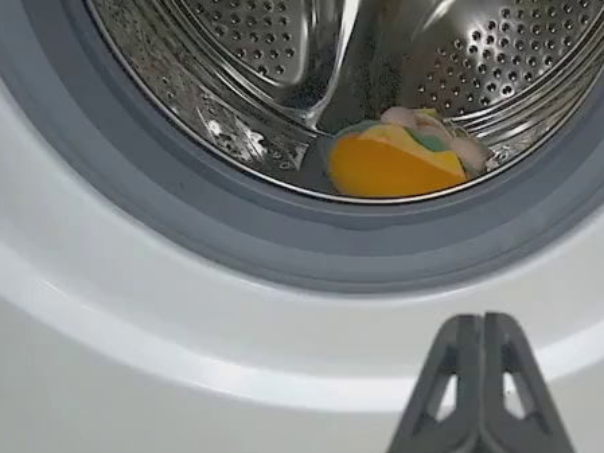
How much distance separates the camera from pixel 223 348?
438 mm

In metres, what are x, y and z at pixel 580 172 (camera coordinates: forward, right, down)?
(0.330, 0.144, -0.030)

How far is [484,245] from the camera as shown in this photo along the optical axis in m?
0.363

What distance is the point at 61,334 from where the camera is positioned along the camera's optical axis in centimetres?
42.4

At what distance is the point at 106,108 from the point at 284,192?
0.381ft

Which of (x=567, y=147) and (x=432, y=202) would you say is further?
(x=432, y=202)

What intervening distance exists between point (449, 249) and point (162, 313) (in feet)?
0.590

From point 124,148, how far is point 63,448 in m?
0.223

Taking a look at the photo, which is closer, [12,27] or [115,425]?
[12,27]

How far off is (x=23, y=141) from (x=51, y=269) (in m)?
0.078

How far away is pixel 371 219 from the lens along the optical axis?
44.2 centimetres

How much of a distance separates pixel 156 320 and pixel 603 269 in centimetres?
27.1

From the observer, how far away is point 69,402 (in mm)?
457

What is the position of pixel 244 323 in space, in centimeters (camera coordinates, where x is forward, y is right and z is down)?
(42.7, -3.5, 6.1)

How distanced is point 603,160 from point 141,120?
27.1 cm

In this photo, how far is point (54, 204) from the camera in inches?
15.80

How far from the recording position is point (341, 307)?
40.7 centimetres

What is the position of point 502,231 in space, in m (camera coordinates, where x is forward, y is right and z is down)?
(0.357, 0.109, 0.002)

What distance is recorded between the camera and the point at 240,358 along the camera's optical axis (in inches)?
17.27

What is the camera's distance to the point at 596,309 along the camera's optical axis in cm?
37.1
